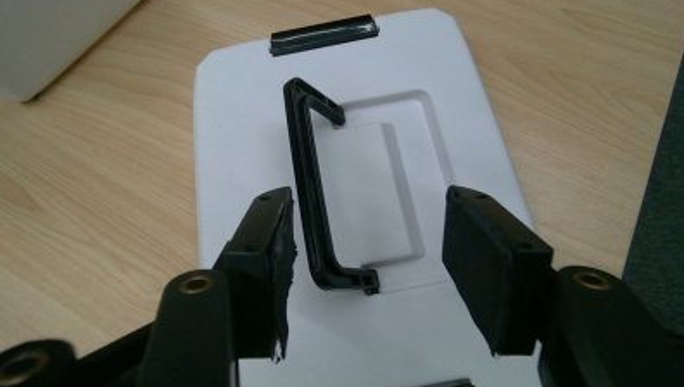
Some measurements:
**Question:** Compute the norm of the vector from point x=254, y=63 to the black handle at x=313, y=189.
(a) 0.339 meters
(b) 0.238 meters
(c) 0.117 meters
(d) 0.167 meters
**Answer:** (c)

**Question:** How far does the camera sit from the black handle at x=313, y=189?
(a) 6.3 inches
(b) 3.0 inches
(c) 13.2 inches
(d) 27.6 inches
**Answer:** (a)

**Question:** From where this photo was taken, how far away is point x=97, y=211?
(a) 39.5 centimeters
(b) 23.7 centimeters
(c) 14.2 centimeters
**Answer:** (b)

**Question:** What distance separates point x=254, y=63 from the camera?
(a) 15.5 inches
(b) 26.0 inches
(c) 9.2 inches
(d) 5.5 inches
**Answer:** (c)

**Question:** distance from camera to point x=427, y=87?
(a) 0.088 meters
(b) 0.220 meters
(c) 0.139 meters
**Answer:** (b)

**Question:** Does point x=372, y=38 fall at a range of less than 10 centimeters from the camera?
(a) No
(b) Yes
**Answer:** (a)

